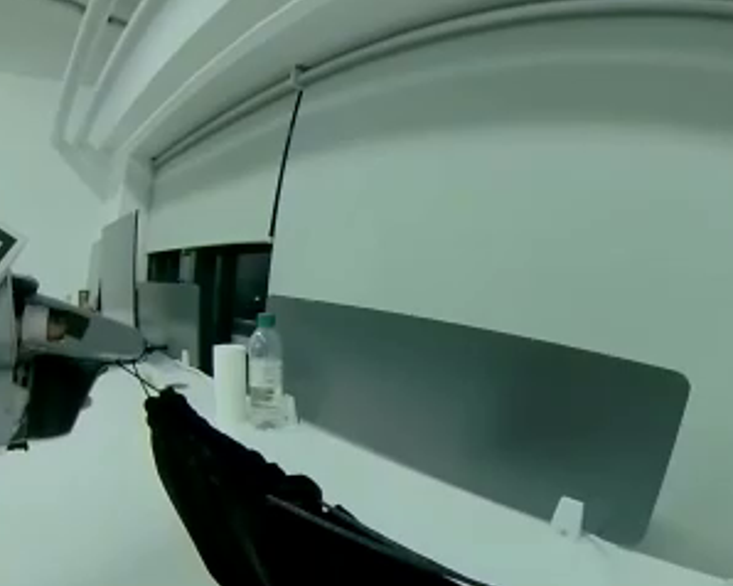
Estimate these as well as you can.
(1) Is the spot at (x=665, y=577) set back farther from the camera than the spot at (x=635, y=254)?
Solution: No
(2) Is the spot at (x=389, y=422) set back farther from the camera than the spot at (x=325, y=493)?
Solution: Yes
(3) Is the spot at (x=638, y=158) set back farther from the camera than the spot at (x=729, y=377)?
Solution: Yes
(4) From this vantage point, how far off is the spot at (x=362, y=353)?
Solution: 25.5 inches
(5) What's the length of the vector from the spot at (x=665, y=577) to the spot at (x=635, y=254)?
Solution: 21.4 inches
(6) What is the Euclidean distance between the spot at (x=389, y=422) and the spot at (x=362, y=353)?
Solution: 4.9 inches
(7) Can you estimate how far the spot at (x=325, y=493) is from the spot at (x=638, y=158)?
Solution: 30.6 inches
